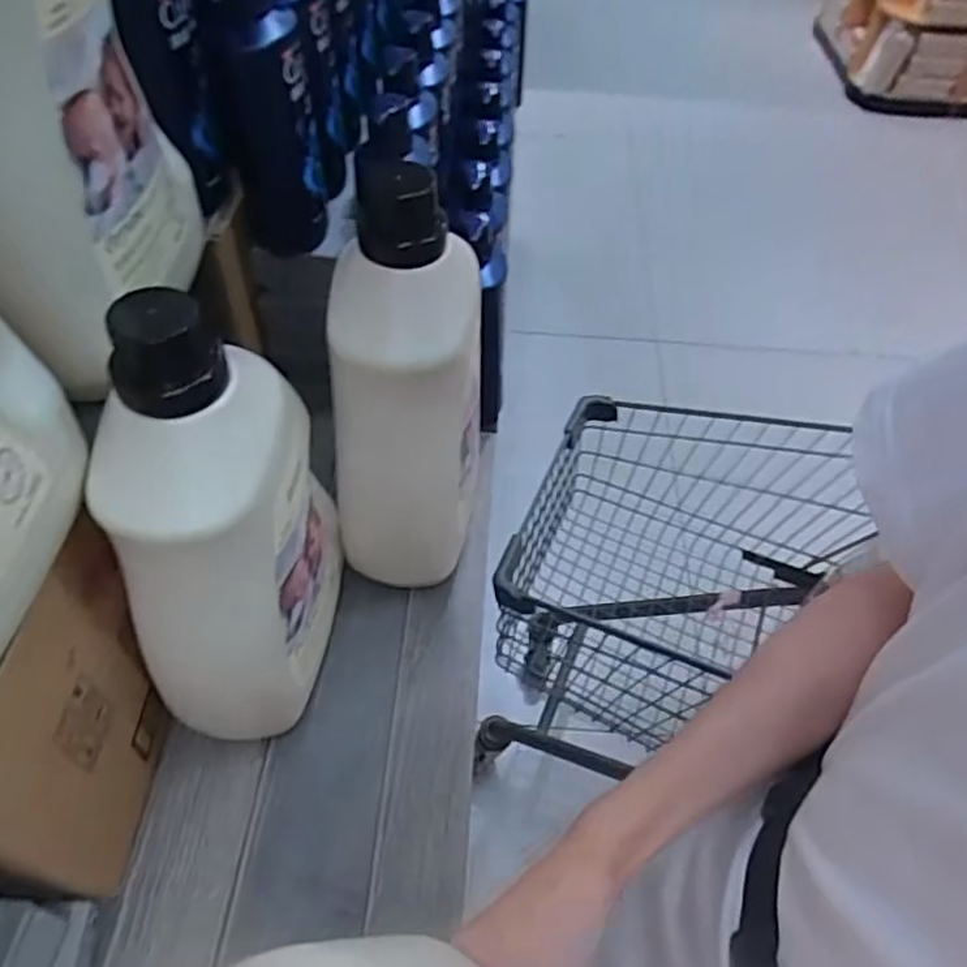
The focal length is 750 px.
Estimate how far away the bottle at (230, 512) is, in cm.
51.2
